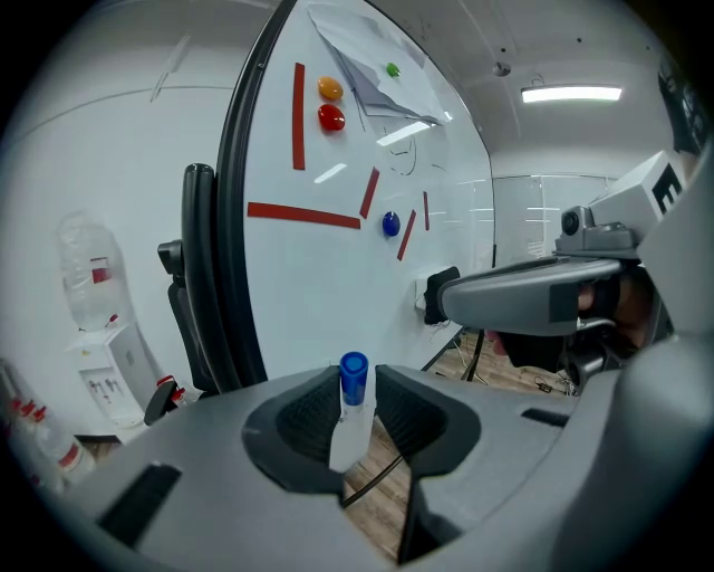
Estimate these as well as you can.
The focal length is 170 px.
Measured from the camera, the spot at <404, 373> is 9.5 cm away.
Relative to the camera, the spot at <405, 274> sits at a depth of 23.6 cm.
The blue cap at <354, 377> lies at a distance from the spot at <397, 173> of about 23.5 cm.
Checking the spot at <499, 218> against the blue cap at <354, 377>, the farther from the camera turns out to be the spot at <499, 218>.
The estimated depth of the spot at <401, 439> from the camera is 7.5 cm.
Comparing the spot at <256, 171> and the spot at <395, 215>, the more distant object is the spot at <395, 215>.
